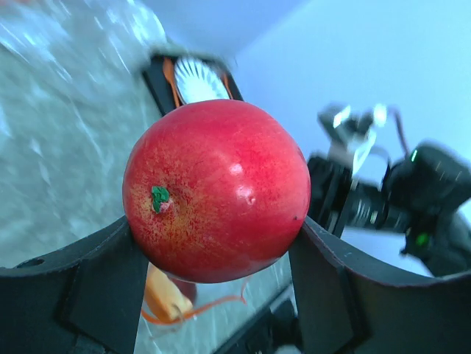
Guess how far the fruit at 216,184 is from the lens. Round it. Approx. 4 inches
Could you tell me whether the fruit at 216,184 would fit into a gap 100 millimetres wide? Yes
